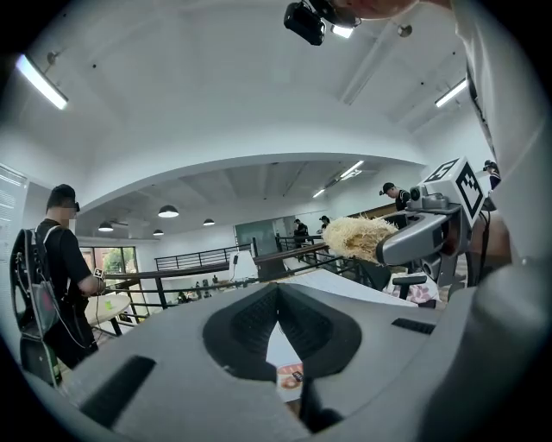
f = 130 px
1. Which is farther from the spot the photo was taken from, the scrubber near <358, 237> or the point at <253, 120>?
The point at <253, 120>.
2. In this picture, how far from the camera is the point at <367, 164>?
~438 cm.
3. Tell me which of the point at <170, 237> and the point at <236, 173> is more distant from the lens.
The point at <170, 237>.
4. Estimate the distance from the camera to the point at <200, 165>.
~136 cm.
5. How far does the point at <219, 154> lie from the point of view of this shot?
~138 cm.
6. The point at <164, 170> is how far from the camera?
~125 cm.
